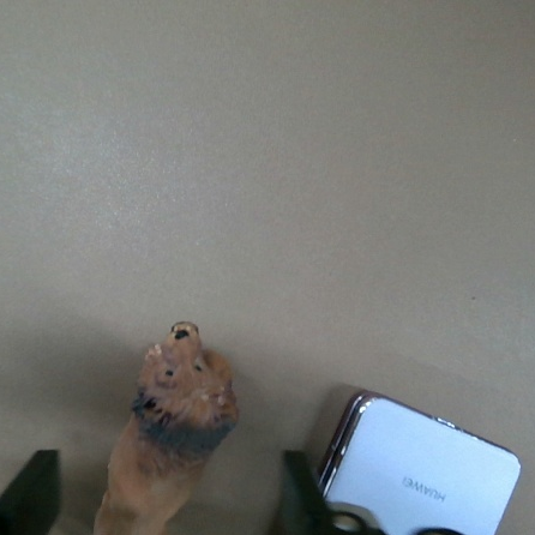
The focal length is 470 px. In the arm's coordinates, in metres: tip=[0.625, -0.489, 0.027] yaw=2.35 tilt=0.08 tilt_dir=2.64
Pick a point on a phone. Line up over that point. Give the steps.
Phone: at (397, 462)
Spot straight below the gripper: (171, 468)
Error right in the picture ≈ 0.086 m
Error up in the picture ≈ -0.004 m
Picture right, in the arm's axes = (cos(yaw), sin(yaw)) = (cos(2.35), sin(2.35)) = (-0.703, 0.711)
Picture up, in the arm's axes = (-sin(yaw), cos(yaw)) = (-0.711, -0.703)
Move = error right × picture right + error up × picture up = 0.086 × (-0.703, 0.711) + (-0.004) × (-0.711, -0.703) = (-0.058, 0.064) m
Target = tip + move = (0.625, -0.489) + (-0.058, 0.064) = (0.567, -0.425) m
Distance to move = √((-0.058)² + 0.064²) = 0.086 m
Lined up already (within 0.02 m)? 0.086 ≥ 0.02, so no
